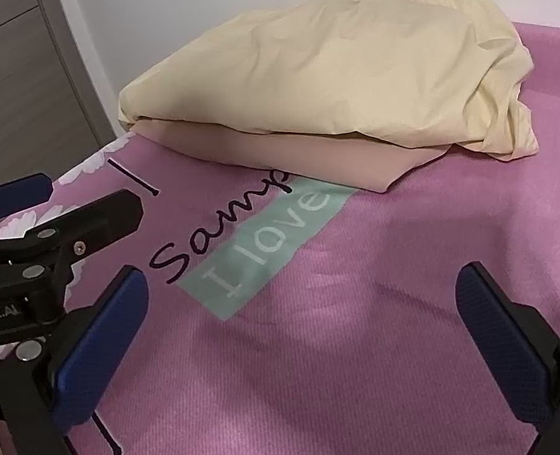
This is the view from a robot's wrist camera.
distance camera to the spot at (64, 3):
101.4 cm
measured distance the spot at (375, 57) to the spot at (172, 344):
21.2 cm
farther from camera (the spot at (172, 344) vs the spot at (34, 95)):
the spot at (34, 95)
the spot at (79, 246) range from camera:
12.6 cm
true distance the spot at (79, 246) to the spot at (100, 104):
133.0 cm
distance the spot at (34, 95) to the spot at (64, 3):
33.9 cm
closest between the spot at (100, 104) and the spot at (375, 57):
the spot at (375, 57)
